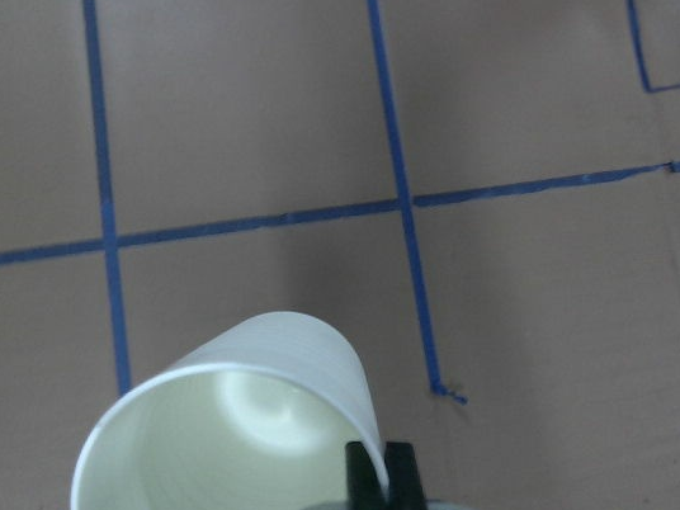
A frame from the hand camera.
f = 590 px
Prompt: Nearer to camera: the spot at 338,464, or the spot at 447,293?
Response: The spot at 338,464

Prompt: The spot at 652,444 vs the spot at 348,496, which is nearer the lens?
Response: The spot at 348,496

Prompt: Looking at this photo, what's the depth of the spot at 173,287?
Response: 461 millimeters

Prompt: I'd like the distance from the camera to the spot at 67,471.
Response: 428 millimeters

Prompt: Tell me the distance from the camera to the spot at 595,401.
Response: 490 millimeters

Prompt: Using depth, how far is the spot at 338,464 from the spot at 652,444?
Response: 390 millimeters

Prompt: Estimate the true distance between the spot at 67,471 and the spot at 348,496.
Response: 376 millimeters

